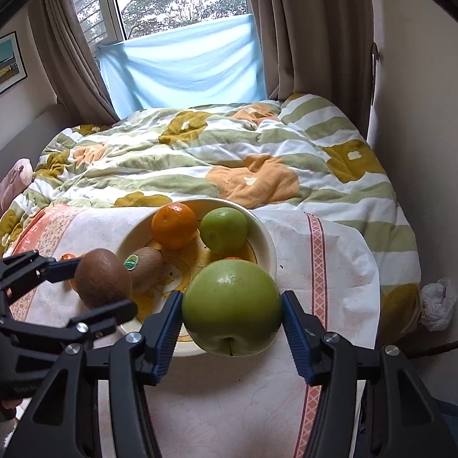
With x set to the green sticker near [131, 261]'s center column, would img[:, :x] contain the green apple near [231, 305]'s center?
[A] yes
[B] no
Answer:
[B] no
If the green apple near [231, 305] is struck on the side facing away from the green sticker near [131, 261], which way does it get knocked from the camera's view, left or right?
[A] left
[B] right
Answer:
[A] left
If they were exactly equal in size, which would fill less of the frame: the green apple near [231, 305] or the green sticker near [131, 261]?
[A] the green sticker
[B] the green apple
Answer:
[A] the green sticker
